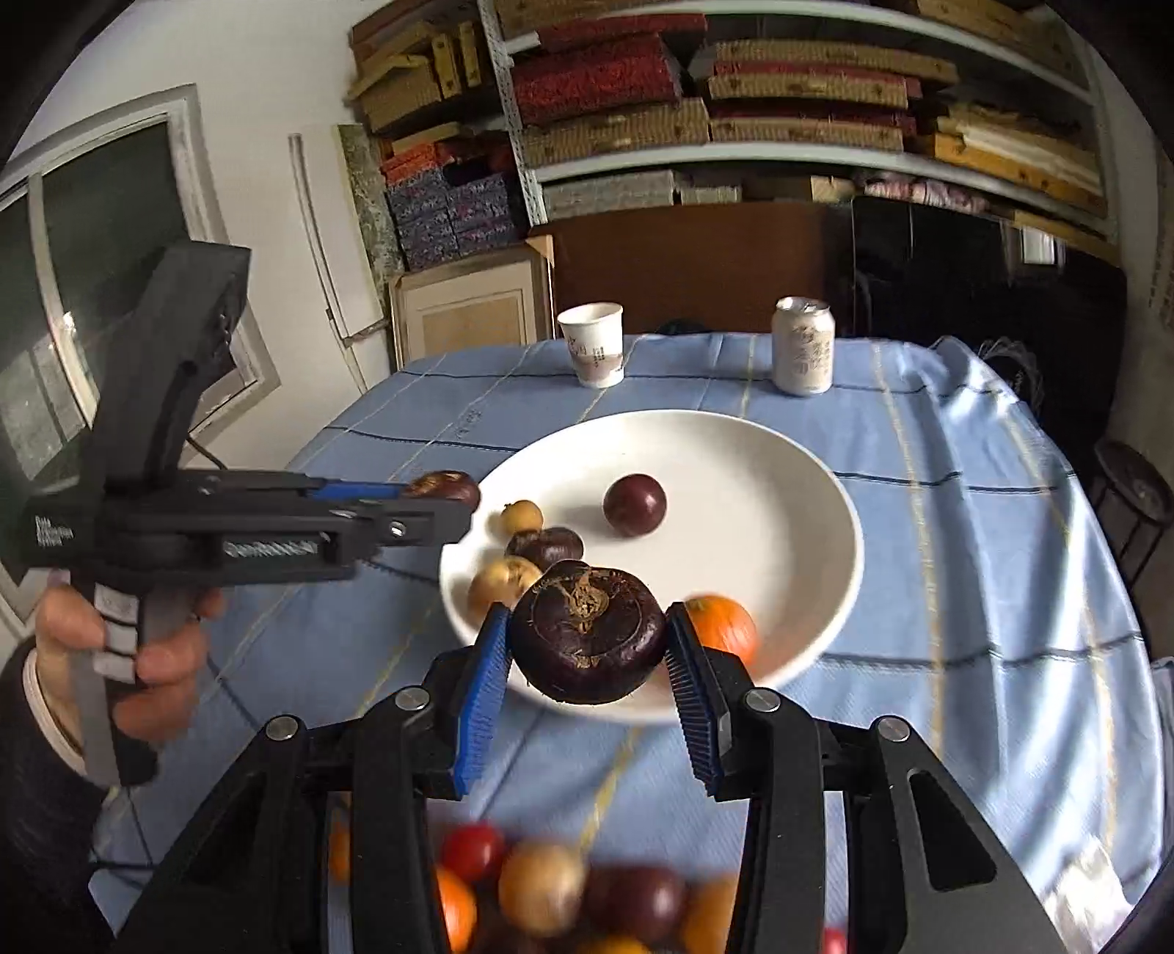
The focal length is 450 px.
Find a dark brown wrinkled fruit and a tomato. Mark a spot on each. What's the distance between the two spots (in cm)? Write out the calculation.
Dark brown wrinkled fruit: pixel (588, 634), depth ~ 11.2 cm
Tomato: pixel (475, 849), depth ~ 14.5 cm
Difference across the image ~ 12.3 cm
Depth difference = 14.5 - 11.2 = 3.3 cm
Distance = sqrt(difference across the image**2 + depth difference**2) = sqrt(12.3**2 + 3.3**2) = 12.7 cm
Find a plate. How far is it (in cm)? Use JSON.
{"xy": [760, 525], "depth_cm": 29.0}
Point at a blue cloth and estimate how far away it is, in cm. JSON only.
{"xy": [952, 452], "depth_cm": 29.1}
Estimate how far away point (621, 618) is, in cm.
11.5
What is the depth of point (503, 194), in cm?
121.9
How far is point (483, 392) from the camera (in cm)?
55.9
